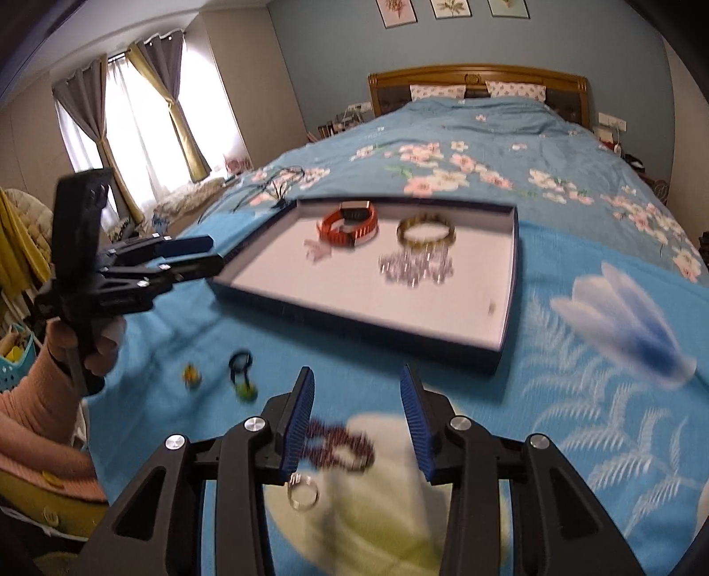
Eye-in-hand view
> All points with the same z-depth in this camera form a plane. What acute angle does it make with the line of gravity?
39°.
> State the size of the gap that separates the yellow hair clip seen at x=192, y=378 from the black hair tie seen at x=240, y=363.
1.1 in.
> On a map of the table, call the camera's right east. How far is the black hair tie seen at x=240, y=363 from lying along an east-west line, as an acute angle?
63°.
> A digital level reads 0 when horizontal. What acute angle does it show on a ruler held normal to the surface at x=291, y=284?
89°.
